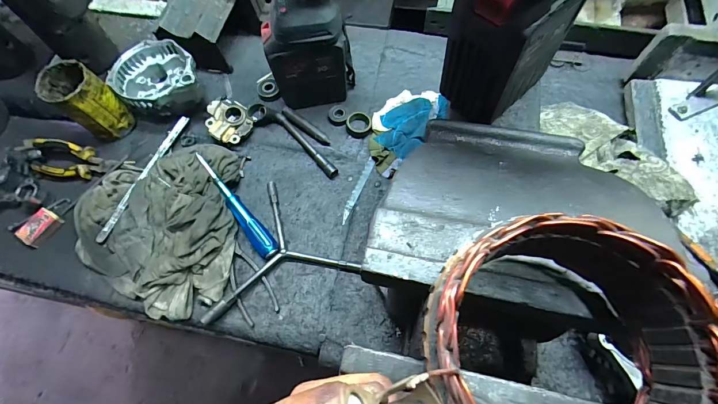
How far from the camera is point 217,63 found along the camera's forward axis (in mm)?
619

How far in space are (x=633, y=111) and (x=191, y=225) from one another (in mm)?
693

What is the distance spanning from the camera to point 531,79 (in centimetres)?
38.7

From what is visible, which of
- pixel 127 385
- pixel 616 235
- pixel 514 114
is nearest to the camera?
pixel 616 235

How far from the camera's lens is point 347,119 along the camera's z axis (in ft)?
1.873

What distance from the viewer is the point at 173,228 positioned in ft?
1.646

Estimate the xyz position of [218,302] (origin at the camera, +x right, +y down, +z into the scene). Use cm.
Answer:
(-18.1, 13.0, 45.2)

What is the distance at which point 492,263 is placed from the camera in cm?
21.0

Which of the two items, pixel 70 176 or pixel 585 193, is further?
pixel 70 176

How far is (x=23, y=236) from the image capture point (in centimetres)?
52.9

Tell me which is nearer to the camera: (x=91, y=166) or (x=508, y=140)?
(x=508, y=140)

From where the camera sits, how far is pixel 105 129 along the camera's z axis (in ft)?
1.857

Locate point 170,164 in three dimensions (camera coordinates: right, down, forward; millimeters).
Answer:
(-286, -56, 529)

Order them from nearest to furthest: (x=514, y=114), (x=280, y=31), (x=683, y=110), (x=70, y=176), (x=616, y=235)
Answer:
(x=616, y=235), (x=514, y=114), (x=280, y=31), (x=683, y=110), (x=70, y=176)

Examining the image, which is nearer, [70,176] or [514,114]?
[514,114]

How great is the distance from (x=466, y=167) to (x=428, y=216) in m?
0.061

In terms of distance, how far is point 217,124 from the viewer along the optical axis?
56.5cm

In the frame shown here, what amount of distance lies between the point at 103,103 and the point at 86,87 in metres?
0.036

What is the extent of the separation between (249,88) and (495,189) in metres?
0.523

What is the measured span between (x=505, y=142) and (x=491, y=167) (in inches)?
3.58

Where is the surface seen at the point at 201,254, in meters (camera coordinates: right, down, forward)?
(-0.214, 0.071, 0.473)

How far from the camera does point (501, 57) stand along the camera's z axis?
0.303 metres

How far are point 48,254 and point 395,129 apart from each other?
0.567 m
